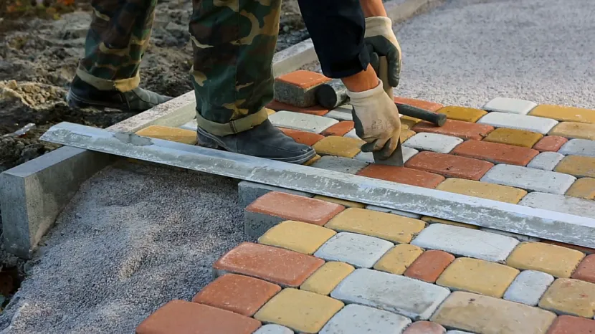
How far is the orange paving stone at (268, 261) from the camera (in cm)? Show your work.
Endpoints: (213, 268), (324, 261)
Real span: about 26.4 cm
Span in pixels = sqrt((324 - 213)^2 + (268 - 261)^2) = 111 px
Focal length: about 720 px
Distance from the camera = focal length * real span / span in pixels = 720 * 26.4 / 111 = 171.2 cm
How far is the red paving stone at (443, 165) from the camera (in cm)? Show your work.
Endpoints: (409, 158), (486, 172)
Real span: about 24.4 cm
Span in pixels = sqrt((486 - 409)^2 + (172 - 158)^2) = 78 px
Distance from the camera = focal length * real span / span in pixels = 720 * 24.4 / 78 = 225.2 cm
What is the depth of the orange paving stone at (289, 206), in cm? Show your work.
Endpoints: (246, 209), (344, 206)
Real span: about 26.9 cm
Span in pixels = sqrt((344 - 246)^2 + (209 - 206)^2) = 98 px
Distance from the camera = focal length * real span / span in pixels = 720 * 26.9 / 98 = 197.6 cm
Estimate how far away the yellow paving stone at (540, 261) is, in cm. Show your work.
Endpoints: (511, 251), (577, 265)
Real span: about 16.1 cm
Span in pixels = sqrt((577 - 511)^2 + (265 - 251)^2) = 67 px
Distance from the camera = focal length * real span / span in pixels = 720 * 16.1 / 67 = 173.0 cm
